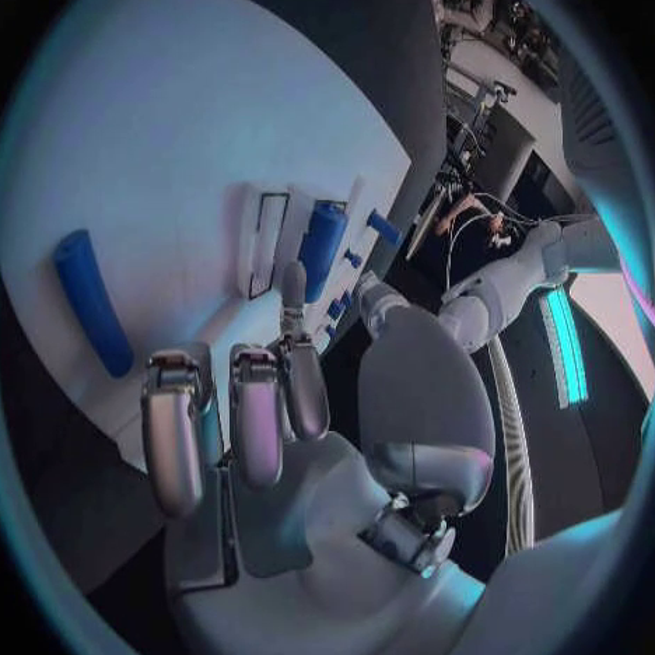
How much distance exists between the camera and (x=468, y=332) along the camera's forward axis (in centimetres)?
27.8

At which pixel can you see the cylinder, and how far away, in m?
(318, 245), 0.117 m

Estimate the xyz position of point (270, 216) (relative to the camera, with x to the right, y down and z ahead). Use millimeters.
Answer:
(-30, -47, 90)

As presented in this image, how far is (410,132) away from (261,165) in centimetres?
22.0

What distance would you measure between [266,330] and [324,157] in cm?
12.4

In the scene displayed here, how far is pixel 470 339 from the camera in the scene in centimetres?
27.6

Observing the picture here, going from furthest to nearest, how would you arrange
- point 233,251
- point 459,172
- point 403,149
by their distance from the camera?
1. point 459,172
2. point 403,149
3. point 233,251

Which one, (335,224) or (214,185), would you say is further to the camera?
(335,224)

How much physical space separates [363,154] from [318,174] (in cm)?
5.7

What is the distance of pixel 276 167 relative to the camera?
84 mm

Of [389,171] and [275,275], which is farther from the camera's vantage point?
[389,171]

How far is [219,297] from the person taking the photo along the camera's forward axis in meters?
0.102

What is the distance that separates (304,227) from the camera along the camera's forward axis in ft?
0.393

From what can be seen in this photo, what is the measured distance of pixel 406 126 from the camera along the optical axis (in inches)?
6.38

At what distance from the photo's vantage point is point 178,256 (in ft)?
0.221

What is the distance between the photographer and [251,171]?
2.94 inches

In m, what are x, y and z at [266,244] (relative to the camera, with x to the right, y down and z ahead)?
(-0.035, -0.039, 0.103)
